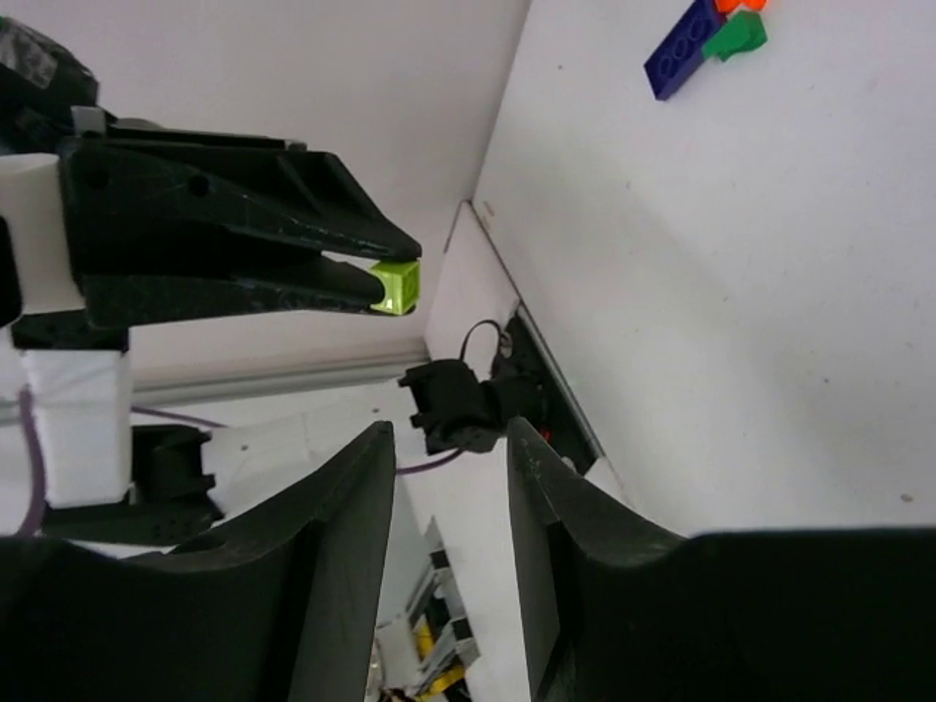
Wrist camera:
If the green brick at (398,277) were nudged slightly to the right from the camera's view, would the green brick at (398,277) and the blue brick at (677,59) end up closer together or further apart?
closer together
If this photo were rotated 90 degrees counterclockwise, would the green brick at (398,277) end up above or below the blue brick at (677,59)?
below
